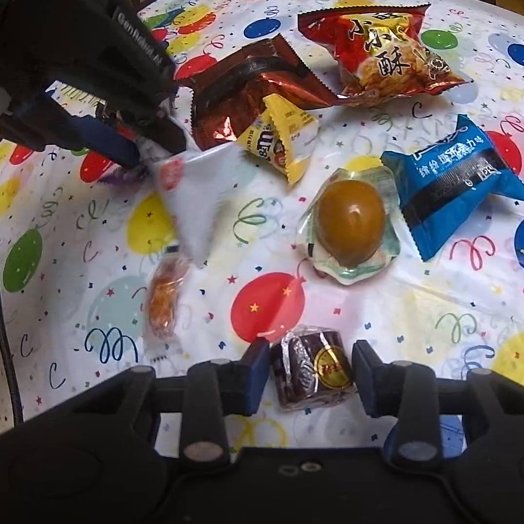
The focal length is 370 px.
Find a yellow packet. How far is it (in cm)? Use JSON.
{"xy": [283, 135], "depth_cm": 19.8}
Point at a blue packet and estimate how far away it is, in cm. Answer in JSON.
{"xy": [448, 177], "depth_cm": 18.0}
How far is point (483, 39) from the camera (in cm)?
30.1
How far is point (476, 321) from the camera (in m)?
0.181
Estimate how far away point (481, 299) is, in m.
0.186
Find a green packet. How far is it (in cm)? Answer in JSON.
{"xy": [378, 177], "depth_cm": 20.4}
